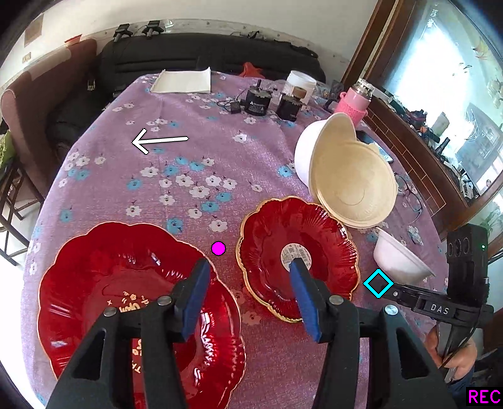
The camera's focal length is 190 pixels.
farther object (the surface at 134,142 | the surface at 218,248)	the surface at 134,142
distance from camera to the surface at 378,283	16.9 cm
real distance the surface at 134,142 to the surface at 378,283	41.4 cm
